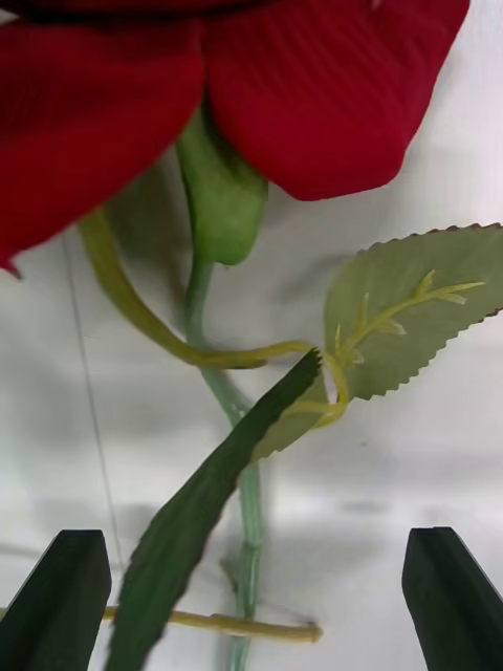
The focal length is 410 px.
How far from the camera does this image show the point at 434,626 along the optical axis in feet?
0.297

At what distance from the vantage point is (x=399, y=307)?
0.275 ft

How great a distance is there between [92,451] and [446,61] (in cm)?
12.2

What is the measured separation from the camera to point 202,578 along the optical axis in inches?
4.97

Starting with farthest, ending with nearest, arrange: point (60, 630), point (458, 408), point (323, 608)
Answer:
point (323, 608) → point (458, 408) → point (60, 630)

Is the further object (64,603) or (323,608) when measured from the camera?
(323,608)

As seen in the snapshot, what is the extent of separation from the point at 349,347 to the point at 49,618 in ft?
0.249

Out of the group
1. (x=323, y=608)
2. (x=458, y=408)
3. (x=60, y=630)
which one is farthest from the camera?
(x=323, y=608)

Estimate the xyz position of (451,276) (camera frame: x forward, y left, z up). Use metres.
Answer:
(0.078, -0.039, 0.012)

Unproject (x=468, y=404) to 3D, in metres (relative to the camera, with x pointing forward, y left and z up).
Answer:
(0.101, -0.055, -0.017)

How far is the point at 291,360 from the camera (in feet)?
0.328

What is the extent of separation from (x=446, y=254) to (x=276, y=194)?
0.119 feet

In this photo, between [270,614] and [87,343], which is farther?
[270,614]

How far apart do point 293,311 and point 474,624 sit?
0.071m

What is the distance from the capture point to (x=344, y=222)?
8.9 cm

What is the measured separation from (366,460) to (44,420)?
87 mm

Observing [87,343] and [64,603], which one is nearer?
[64,603]

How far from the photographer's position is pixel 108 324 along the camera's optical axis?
0.101 m

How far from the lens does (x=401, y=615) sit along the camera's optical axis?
126 mm

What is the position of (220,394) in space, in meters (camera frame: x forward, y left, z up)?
(0.104, 0.006, -0.014)

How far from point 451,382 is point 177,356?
0.067 meters

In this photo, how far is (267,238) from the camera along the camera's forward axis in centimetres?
9.1

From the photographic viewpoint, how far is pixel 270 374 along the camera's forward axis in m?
0.102
